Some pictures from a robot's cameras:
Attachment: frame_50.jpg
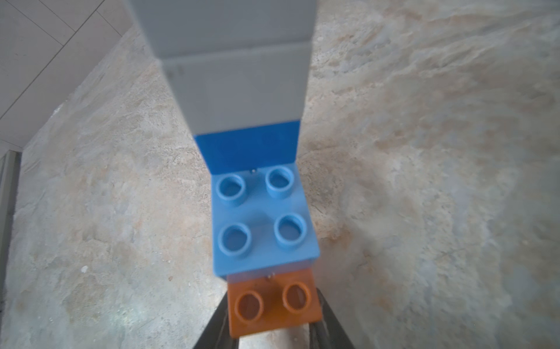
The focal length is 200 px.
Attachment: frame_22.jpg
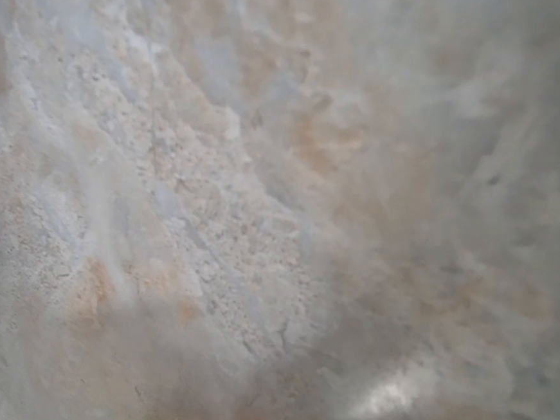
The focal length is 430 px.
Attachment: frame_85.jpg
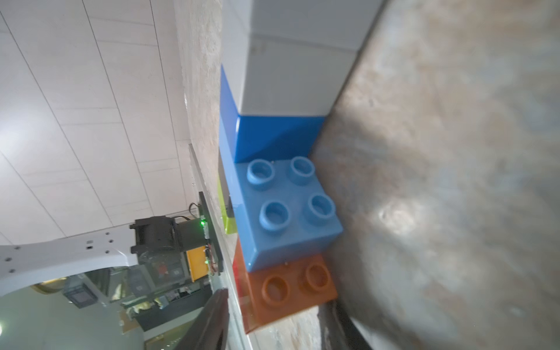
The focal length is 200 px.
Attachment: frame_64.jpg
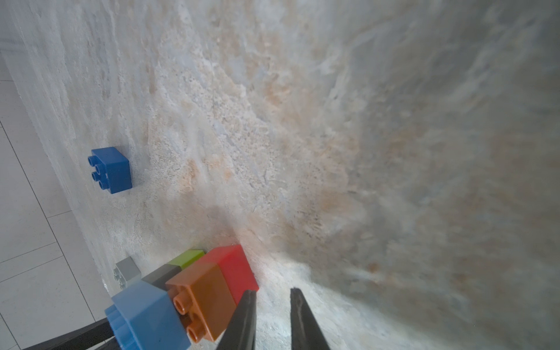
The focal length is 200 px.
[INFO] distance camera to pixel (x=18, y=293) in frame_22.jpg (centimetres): 15.6
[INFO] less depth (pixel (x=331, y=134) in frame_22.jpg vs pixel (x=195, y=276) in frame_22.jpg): pixel (x=331, y=134) in frame_22.jpg
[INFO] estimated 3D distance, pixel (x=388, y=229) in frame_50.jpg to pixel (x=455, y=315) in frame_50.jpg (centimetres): 4.1
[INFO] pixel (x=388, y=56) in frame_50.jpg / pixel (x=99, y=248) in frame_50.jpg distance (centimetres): 30.8
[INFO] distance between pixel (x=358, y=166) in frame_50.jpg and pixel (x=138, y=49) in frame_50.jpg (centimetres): 45.5
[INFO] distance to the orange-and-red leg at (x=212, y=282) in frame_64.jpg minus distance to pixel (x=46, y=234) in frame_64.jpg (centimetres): -40.0
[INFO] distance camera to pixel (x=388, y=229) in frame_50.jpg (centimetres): 10.7
